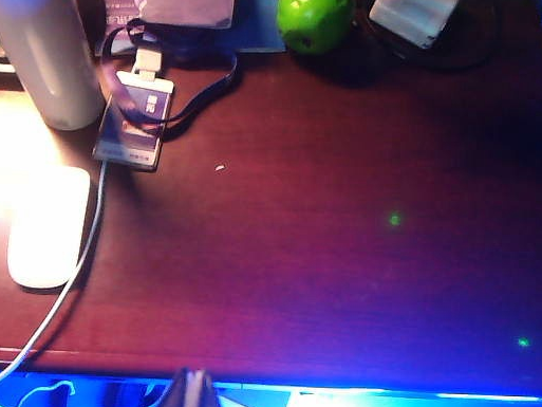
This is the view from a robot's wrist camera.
Question: Looking at this frame, should the TCP go left to align with the green apple? Yes or no?
Answer: no

Question: The green apple is how far from the camera?
Answer: ~19.1 inches

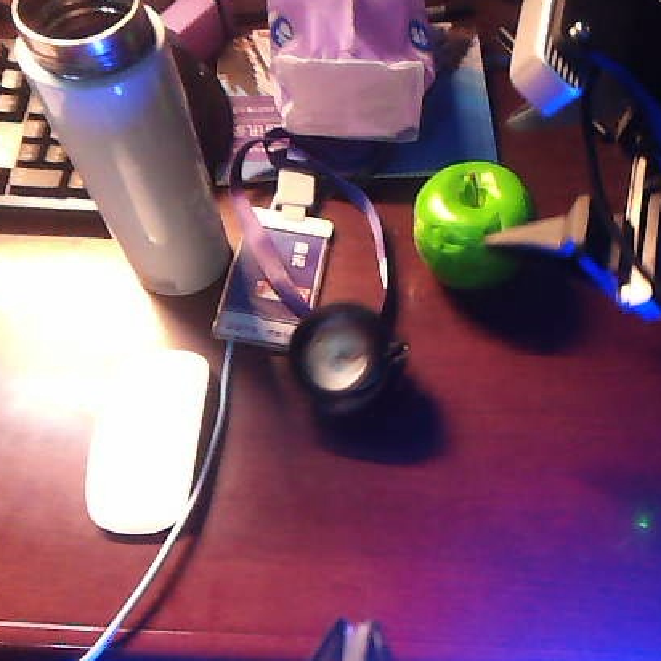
Question: Looking at this frame, should the TCP go left to align with the white mouse? Yes or no?
Answer: yes

Question: The apple is how far from the camera?
Answer: ~17.8 inches

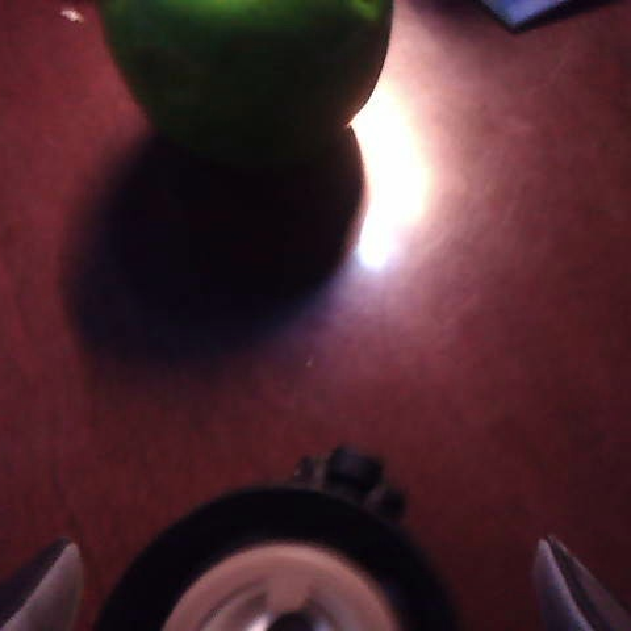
Question: Looking at this frame, should the TCP go left to align with the green apple? Yes or no?
Answer: yes

Question: The green apple is how far from the camera?
Answer: ~5.6 inches

